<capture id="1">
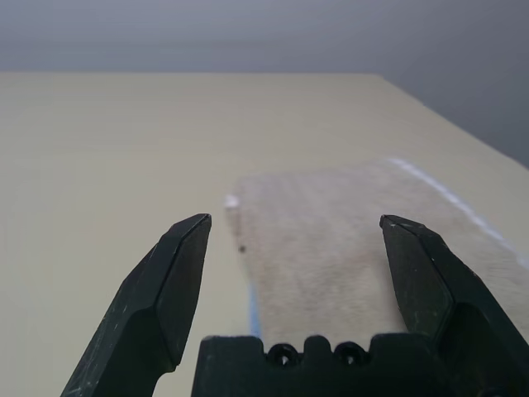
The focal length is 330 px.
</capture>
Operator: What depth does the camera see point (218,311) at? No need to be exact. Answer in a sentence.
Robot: It's 22 centimetres away.
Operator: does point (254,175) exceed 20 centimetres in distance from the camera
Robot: Yes.
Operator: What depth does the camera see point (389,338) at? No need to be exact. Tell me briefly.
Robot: Maybe 6 centimetres.
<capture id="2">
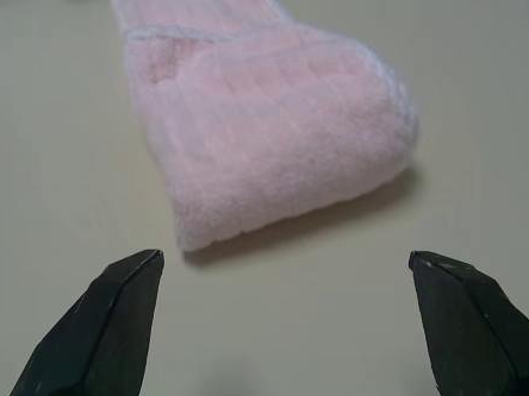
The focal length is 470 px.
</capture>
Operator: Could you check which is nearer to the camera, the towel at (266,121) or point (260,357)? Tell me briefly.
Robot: Point (260,357).
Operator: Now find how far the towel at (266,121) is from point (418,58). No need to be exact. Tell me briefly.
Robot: 17 centimetres or so.
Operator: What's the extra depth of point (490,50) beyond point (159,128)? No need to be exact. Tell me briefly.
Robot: 13 centimetres farther.
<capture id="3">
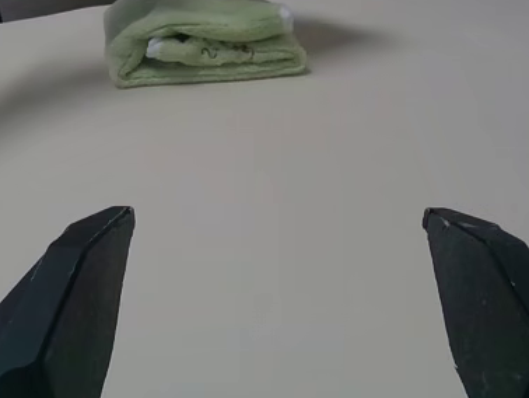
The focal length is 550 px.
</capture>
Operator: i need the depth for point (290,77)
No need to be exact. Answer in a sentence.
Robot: It's roughly 48 centimetres from the lens.
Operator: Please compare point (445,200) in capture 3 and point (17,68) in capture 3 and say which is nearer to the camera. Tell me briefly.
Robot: Point (445,200) in capture 3, by the look of it.
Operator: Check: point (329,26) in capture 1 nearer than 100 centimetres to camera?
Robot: Yes.
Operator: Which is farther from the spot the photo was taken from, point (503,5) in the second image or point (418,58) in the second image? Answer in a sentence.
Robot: Point (503,5) in the second image is deeper.
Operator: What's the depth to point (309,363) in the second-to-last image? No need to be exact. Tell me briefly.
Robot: Approximately 17 centimetres.
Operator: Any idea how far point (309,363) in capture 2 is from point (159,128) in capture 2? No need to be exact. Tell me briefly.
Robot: Estimated: 12 centimetres.
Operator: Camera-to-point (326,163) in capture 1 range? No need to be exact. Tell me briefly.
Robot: Looks like 44 centimetres.
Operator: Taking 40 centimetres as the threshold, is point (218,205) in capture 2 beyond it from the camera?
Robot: No.
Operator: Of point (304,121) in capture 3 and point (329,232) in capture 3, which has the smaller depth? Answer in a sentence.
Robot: Point (329,232) in capture 3 is in front.
